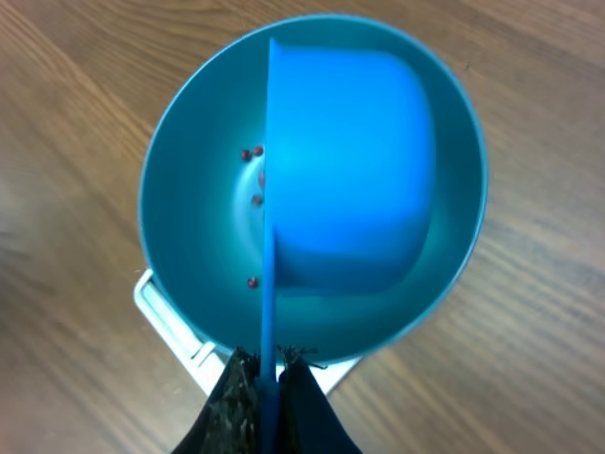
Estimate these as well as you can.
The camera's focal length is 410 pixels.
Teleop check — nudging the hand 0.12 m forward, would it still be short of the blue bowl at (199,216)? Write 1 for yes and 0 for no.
1
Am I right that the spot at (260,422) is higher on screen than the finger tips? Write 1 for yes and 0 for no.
0
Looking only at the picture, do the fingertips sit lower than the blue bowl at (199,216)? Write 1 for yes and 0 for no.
1
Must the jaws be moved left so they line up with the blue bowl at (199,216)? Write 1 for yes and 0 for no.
1
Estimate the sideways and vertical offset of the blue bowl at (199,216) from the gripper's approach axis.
0.049 m left / 0.027 m down
